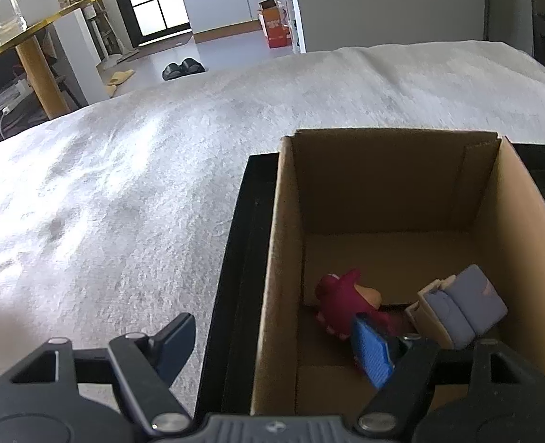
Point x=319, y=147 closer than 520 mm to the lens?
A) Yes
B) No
A
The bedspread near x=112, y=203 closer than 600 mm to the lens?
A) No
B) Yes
B
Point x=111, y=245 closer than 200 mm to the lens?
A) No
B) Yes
A
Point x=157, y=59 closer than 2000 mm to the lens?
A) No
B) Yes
A
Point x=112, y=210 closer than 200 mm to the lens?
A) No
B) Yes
A
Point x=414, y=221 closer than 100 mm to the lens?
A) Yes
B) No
B
